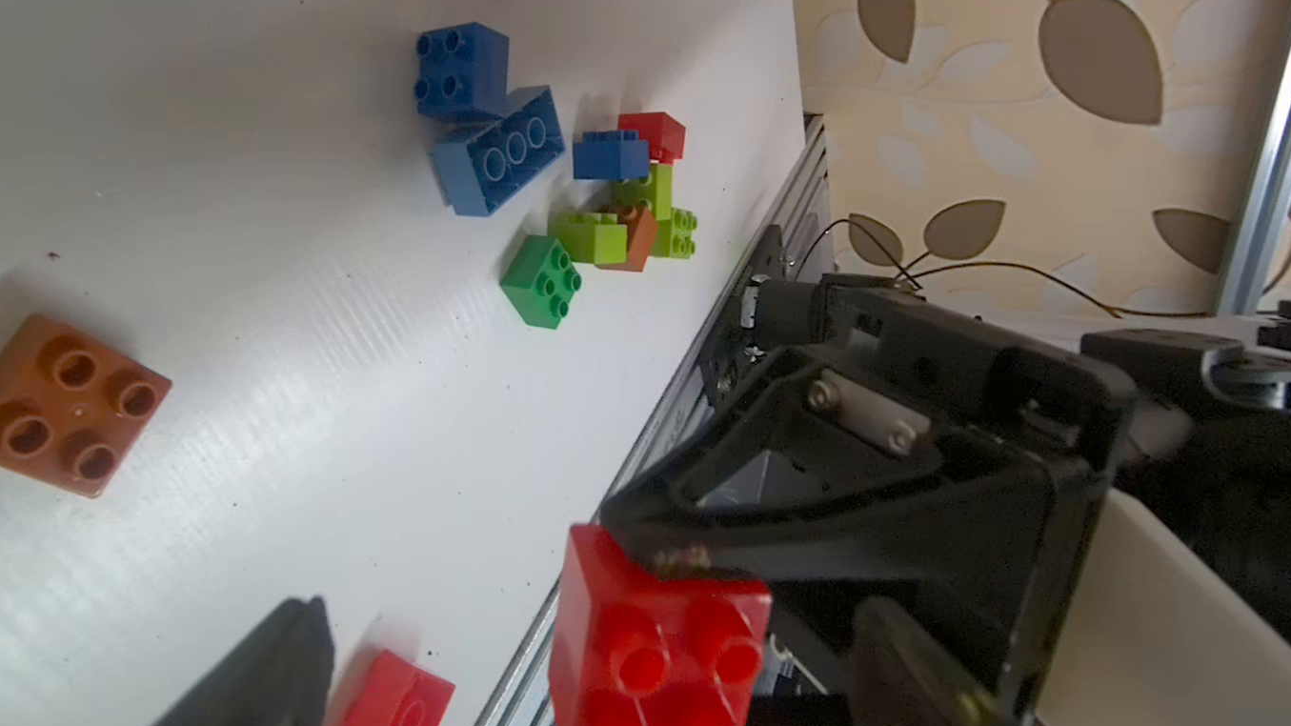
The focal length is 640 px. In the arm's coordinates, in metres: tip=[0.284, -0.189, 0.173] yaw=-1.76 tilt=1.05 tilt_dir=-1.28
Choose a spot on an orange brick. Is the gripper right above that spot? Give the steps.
Orange brick: pixel (55, 404)
Going straight down, the gripper lands at: (123, 442)
Gap right in the image ≈ -0.021 m
Gap up in the image ≈ 0.017 m
Image right, in the arm's axes = (cos(yaw), sin(yaw)) = (cos(-1.76), sin(-1.76)) = (-0.188, -0.982)
Image up, in the arm's axes = (-sin(yaw), cos(yaw)) = (0.982, -0.188)
Move = gap right · image right + gap up · image up = -0.021 · (-0.188, -0.982) + 0.017 · (0.982, -0.188) = (0.021, 0.017) m
Goal = tip + move = (0.284, -0.189) + (0.021, 0.017) = (0.305, -0.172) m
Distance to move = √(0.021² + 0.017²) = 0.027 m
Lined up (within 0.02 m)? 0.027 ≥ 0.02, so no
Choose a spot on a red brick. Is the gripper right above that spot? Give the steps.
Red brick: pixel (659, 672)
Going straight down, the gripper lands at: (123, 442)
Gap right in the image ≈ 0.018 m
Gap up in the image ≈ -0.016 m
Image right, in the arm's axes = (cos(yaw), sin(yaw)) = (cos(-1.76), sin(-1.76)) = (-0.188, -0.982)
Image up, in the arm's axes = (-sin(yaw), cos(yaw)) = (0.982, -0.188)
Move = gap right · image right + gap up · image up = 0.018 · (-0.188, -0.982) + (-0.016) · (0.982, -0.188) = (-0.019, -0.015) m
Goal = tip + move = (0.284, -0.189) + (-0.019, -0.015) = (0.265, -0.204) m
Distance to move = √((-0.019)² + (-0.015)²) = 0.024 m
Lined up (within 0.02 m)? 0.024 ≥ 0.02, so no
